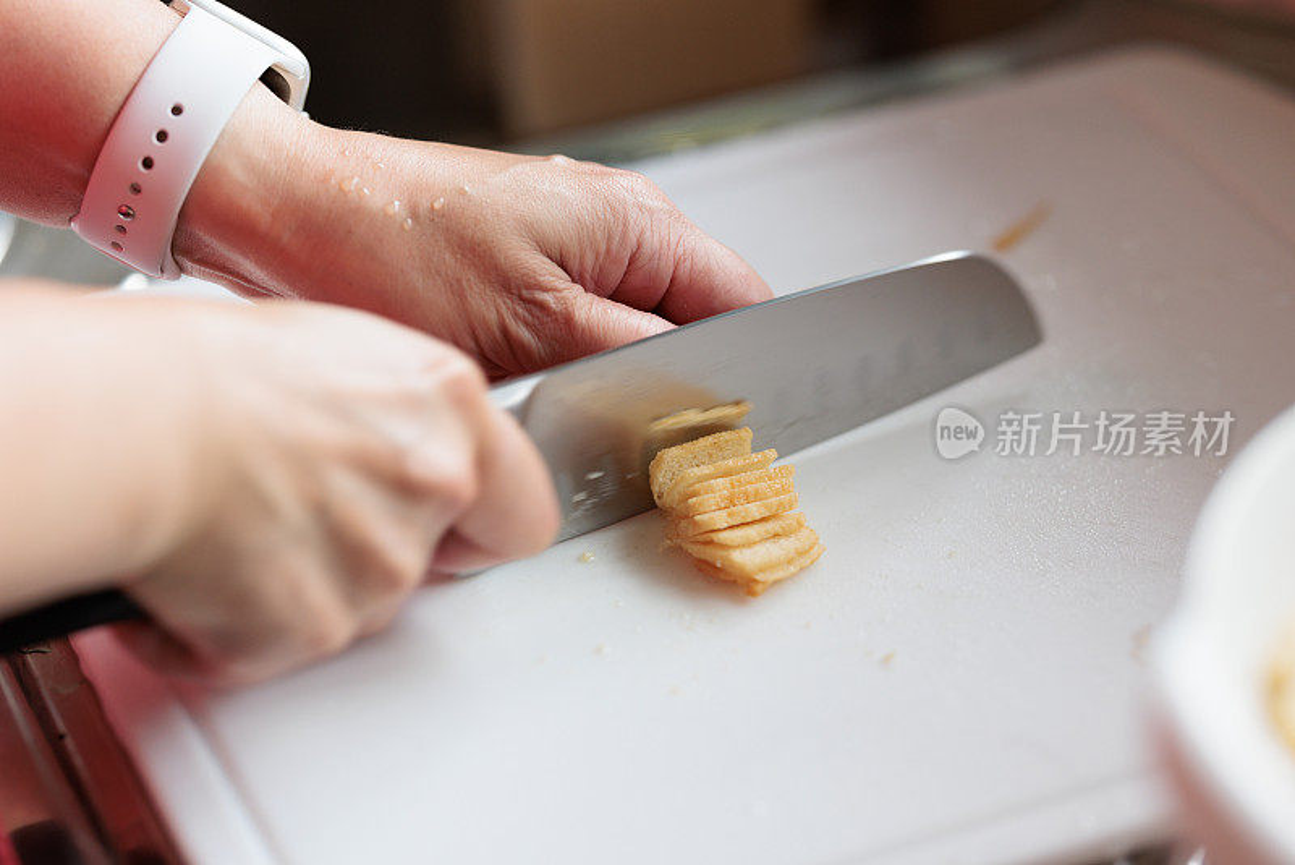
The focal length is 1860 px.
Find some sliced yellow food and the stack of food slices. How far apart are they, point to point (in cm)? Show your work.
Sliced yellow food: pixel (748, 530), depth: about 51.5 cm
Stack of food slices: pixel (734, 511), depth: about 51.6 cm
Gap in the image plane: about 0.7 cm
Depth gap = 51.6 - 51.5 = 0.1 cm
Total distance = sqrt(gap in the image plane^2 + depth gap^2) = sqrt(0.7^2 + 0.1^2) = 0.7 cm
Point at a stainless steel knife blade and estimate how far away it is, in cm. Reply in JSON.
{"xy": [769, 370], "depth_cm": 54.1}
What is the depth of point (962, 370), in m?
0.58
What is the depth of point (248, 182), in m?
0.55
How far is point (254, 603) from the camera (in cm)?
44.6
